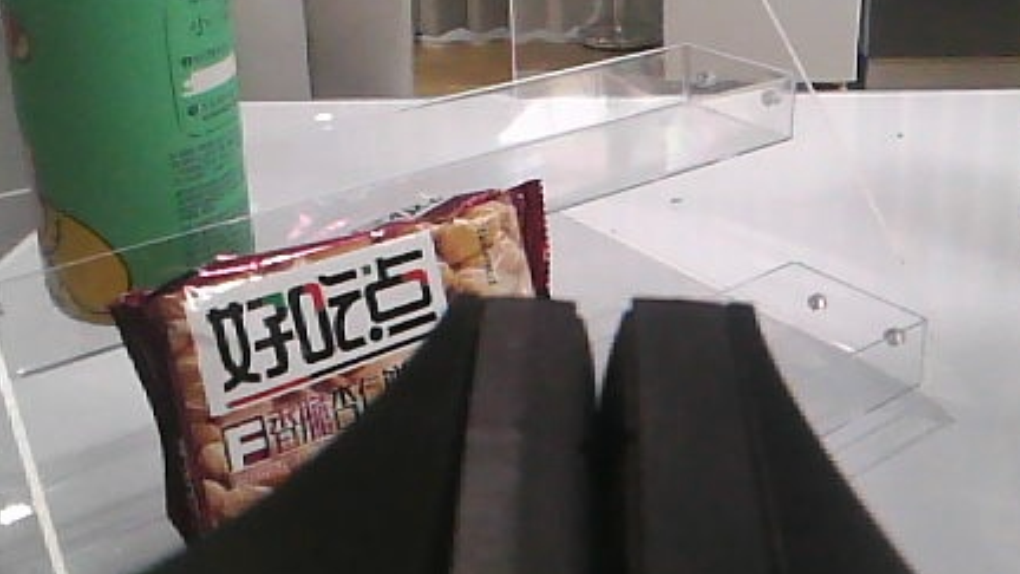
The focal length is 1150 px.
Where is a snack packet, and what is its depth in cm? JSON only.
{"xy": [263, 353], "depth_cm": 35.5}
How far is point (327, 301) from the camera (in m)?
0.370
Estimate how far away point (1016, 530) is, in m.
0.407
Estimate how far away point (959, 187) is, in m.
0.711
